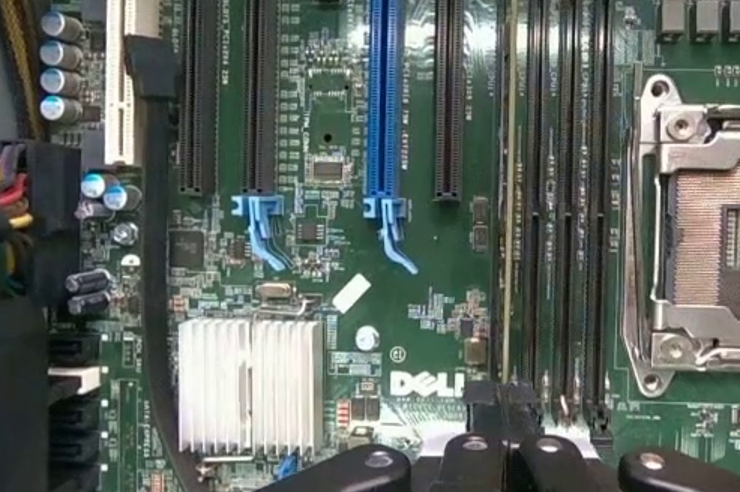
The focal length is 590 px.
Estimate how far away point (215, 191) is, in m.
0.196
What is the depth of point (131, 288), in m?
0.198
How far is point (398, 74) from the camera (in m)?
0.190
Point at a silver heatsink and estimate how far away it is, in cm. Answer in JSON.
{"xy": [248, 374], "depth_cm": 18.9}
